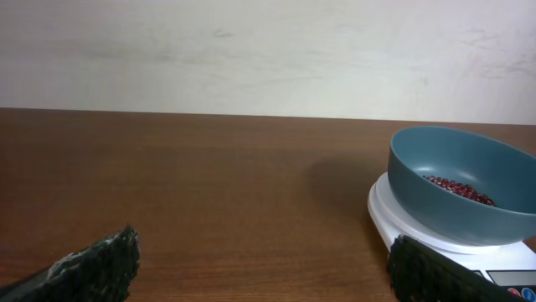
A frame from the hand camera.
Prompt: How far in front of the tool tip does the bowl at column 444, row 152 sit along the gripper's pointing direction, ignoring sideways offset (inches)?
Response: 10.3 in

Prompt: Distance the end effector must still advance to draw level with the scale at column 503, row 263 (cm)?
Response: 12.7 cm

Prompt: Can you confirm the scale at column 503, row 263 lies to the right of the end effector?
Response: yes

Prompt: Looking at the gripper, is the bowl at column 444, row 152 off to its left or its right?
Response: right

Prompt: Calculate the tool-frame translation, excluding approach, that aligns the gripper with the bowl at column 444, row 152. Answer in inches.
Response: right: 9.5 in; down: 3.6 in

